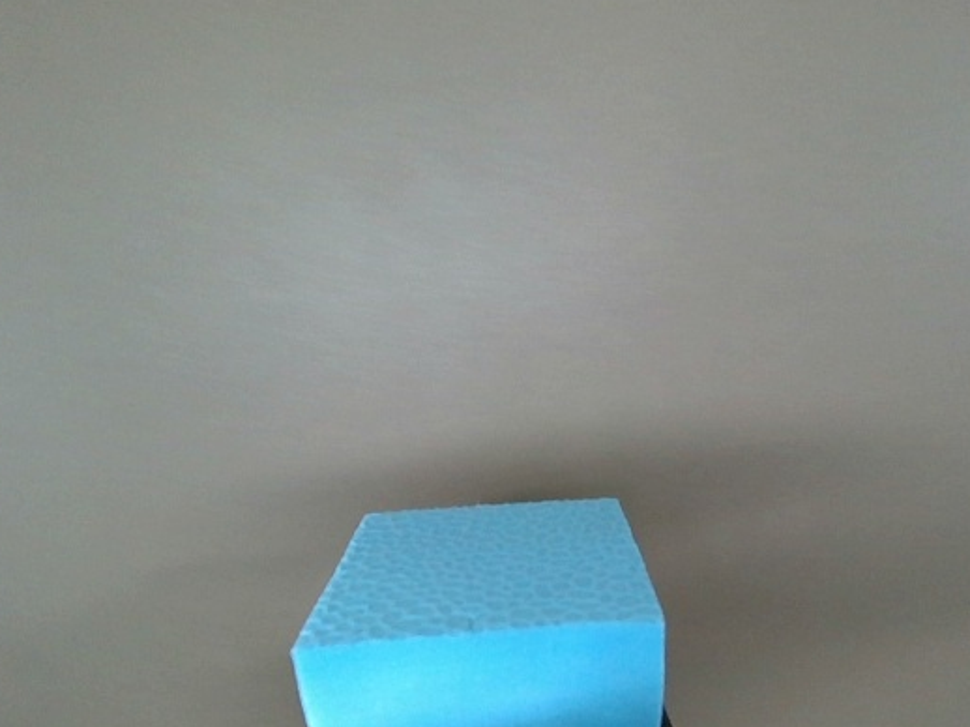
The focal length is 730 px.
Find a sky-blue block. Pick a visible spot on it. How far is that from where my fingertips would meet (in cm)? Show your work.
Where the fingertips would meet: pixel (501, 717), depth: about 16.4 cm
Sky-blue block: pixel (476, 654), depth: about 12.2 cm
Ahead = object depth - fingertip depth = 12.2 - 16.4 = -4.2 cm
Right of the fingertips: about -0.2 cm
Down from the fingertips: about -2.7 cm
Distance = sqrt(ahead^2 + right^2 + down^2) = sqrt((-4.2)^2 + (-0.2)^2 + (-2.7)^2) = 5.0 cm
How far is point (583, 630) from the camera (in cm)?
12.3
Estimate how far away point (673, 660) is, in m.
0.26
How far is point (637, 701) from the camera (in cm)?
12.6
